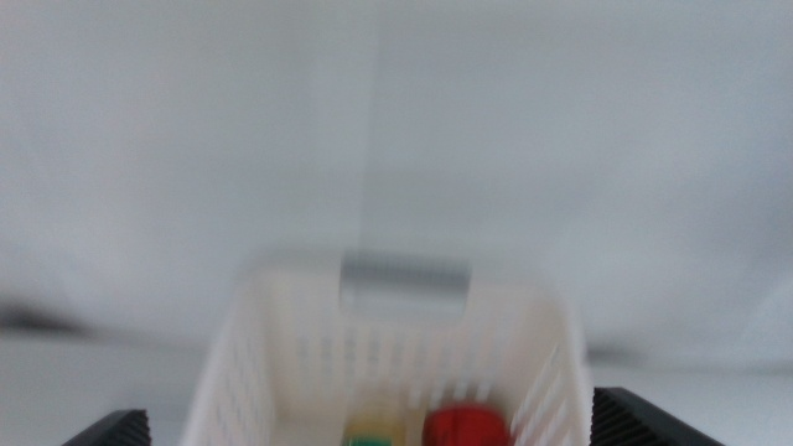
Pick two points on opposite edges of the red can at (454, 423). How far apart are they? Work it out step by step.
Physical span ≈ 5.7 cm
Edges: (424, 423), (506, 423)
Span in pixels = 506 - 424 = 82 px
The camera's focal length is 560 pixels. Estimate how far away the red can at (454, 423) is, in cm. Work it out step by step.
Depth = focal length · physical span / span in pixels = 560 · 5.7 / 82 = 38.9 cm
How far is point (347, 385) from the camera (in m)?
0.398
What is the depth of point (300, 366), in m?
0.379
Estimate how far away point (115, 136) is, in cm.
28.3
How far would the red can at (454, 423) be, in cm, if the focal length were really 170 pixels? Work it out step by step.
Depth = focal length · physical span / span in pixels = 170 · 5.7 / 82 = 11.8 cm
